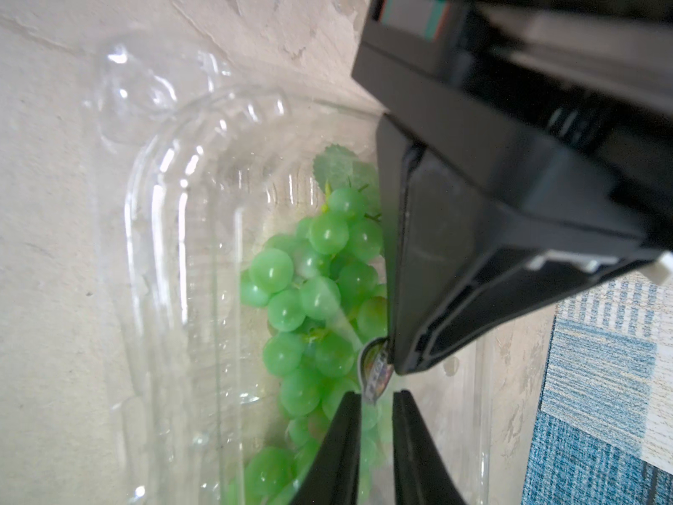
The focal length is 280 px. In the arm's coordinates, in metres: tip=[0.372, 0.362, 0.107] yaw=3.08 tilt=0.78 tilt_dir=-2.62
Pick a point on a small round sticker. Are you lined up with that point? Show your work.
Small round sticker: pixel (376, 371)
Spot straight below the gripper: (301, 350)
Offset right in the image: about 0.005 m
Offset up in the image: about 0.009 m (as if seen from straight overhead; perspective puts the point's pixel below the landing spot)
Image right, in the arm's axes = (cos(yaw), sin(yaw)) = (cos(3.08), sin(3.08)) = (-0.998, 0.062)
Image up, in the arm's axes = (-sin(yaw), cos(yaw)) = (-0.062, -0.998)
Move = offset right * image right + offset up * image up = 0.005 * (-0.998, 0.062) + 0.009 * (-0.062, -0.998) = (-0.006, -0.009) m
Goal = tip + move = (0.372, 0.362) + (-0.006, -0.009) = (0.366, 0.353) m
Distance to move = sqrt((-0.006)^2 + (-0.009)^2) = 0.011 m
Lined up (within 0.02 m)? 0.011 < 0.02, so yes
